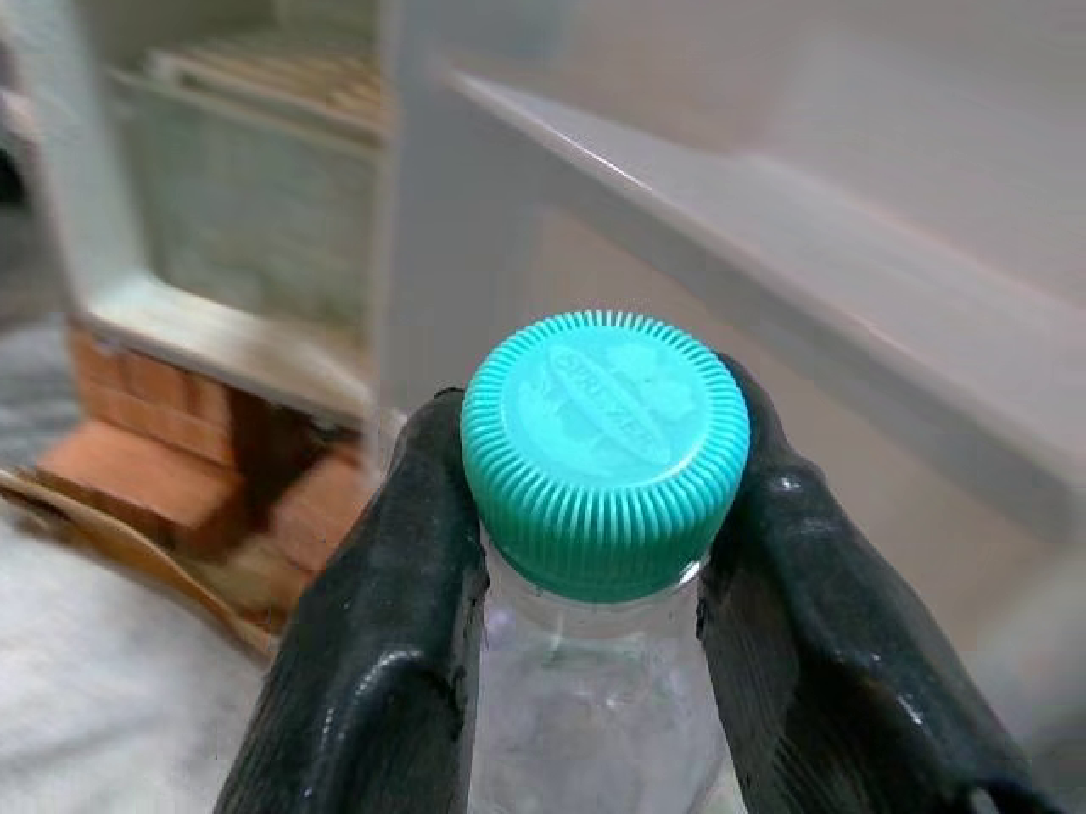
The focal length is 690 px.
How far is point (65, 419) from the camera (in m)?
0.898
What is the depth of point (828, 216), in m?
0.246
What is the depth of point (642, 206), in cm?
24.8
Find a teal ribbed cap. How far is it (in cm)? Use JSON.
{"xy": [604, 424], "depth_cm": 7.3}
